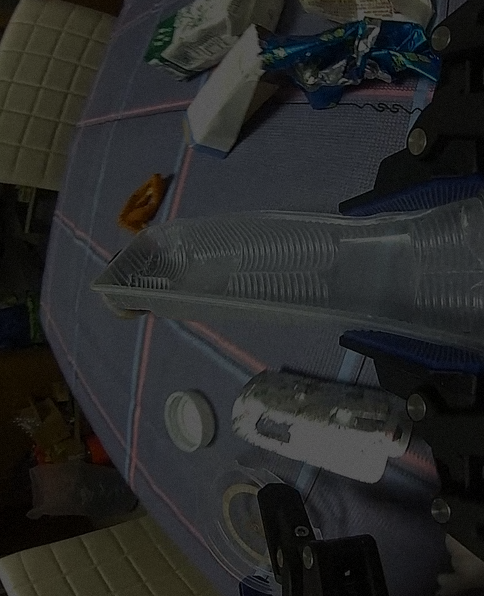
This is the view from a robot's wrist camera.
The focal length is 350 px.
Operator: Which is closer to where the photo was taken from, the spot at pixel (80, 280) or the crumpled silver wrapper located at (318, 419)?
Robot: The crumpled silver wrapper located at (318, 419).
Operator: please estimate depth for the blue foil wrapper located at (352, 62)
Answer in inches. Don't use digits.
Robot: Five inches.
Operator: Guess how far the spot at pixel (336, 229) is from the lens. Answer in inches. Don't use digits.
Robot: Six inches.
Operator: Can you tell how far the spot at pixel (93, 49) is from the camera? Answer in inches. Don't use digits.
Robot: Twenty-one inches.
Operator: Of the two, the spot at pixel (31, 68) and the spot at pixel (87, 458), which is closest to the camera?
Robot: The spot at pixel (31, 68).
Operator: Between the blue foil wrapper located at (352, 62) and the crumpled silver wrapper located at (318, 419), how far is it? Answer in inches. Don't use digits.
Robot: Six inches.
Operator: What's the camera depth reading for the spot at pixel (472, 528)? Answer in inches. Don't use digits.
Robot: Two inches.
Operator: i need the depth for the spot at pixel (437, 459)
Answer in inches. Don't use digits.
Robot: Three inches.
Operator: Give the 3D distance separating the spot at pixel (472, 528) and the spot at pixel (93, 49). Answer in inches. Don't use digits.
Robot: Thirty-two inches.
